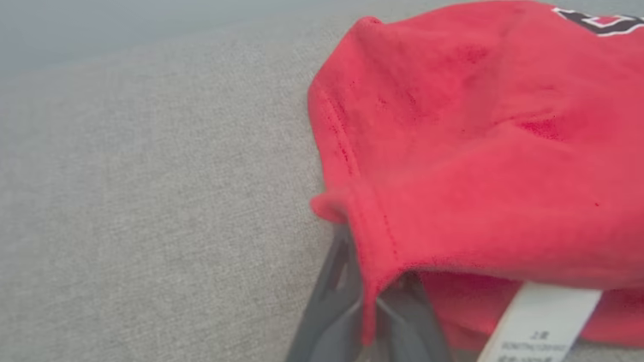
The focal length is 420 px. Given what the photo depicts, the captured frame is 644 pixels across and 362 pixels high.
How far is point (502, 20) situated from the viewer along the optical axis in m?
0.204

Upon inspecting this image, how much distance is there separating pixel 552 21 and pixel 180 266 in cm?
19.7

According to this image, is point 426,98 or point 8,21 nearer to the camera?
point 426,98

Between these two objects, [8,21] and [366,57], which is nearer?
[366,57]

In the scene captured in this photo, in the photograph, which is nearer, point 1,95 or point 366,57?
point 366,57

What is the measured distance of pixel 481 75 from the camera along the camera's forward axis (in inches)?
7.07

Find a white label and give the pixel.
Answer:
(536, 328)

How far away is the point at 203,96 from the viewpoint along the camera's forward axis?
273 mm

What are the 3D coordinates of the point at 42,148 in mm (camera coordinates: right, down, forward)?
(-157, -18, 256)

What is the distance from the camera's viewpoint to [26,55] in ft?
1.878

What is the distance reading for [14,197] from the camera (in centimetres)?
23.0

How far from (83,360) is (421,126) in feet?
0.556

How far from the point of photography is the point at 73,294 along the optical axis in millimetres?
184

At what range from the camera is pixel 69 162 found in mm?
243

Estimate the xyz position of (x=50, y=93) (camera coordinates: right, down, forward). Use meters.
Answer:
(-0.180, -0.058, 0.303)

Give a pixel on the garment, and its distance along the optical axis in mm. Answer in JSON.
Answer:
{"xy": [599, 161], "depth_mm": 113}

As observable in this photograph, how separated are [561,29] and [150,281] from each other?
0.207 m

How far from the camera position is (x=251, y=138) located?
0.237 metres

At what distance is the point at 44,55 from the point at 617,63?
64.1 cm
